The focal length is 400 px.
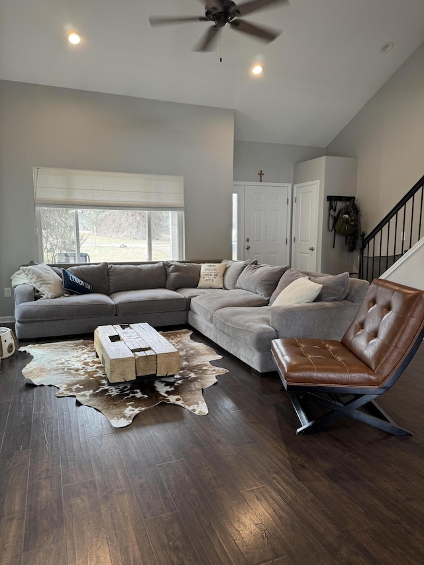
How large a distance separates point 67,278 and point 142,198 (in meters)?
1.78

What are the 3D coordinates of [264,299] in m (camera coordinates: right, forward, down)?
(0.57, 4.32, 0.19)

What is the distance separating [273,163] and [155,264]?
3.33 metres

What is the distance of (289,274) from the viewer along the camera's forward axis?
4.11 metres

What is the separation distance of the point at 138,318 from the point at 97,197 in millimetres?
1970

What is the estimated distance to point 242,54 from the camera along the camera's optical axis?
5113mm

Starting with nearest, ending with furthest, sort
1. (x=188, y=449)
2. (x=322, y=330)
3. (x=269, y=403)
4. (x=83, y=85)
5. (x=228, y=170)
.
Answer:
1. (x=188, y=449)
2. (x=269, y=403)
3. (x=322, y=330)
4. (x=83, y=85)
5. (x=228, y=170)

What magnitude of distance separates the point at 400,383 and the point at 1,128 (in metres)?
5.37

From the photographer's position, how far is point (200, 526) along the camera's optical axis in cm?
165

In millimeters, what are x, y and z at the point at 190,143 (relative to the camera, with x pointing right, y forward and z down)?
(-325, 5969, -2101)

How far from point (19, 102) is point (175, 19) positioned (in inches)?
102

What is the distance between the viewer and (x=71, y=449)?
88.0 inches

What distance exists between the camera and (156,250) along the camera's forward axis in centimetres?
610

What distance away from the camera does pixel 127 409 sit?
271cm

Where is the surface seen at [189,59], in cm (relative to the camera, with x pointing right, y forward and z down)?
(-29, 509, -287)

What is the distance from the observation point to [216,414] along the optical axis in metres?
2.65

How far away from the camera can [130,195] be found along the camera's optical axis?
575 cm

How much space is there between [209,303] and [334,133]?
479 centimetres

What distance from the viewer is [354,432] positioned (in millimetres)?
2428

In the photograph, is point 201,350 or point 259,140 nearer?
point 201,350

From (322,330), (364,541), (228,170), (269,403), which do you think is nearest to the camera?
(364,541)

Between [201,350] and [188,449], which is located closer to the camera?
[188,449]

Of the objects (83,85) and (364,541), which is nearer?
(364,541)
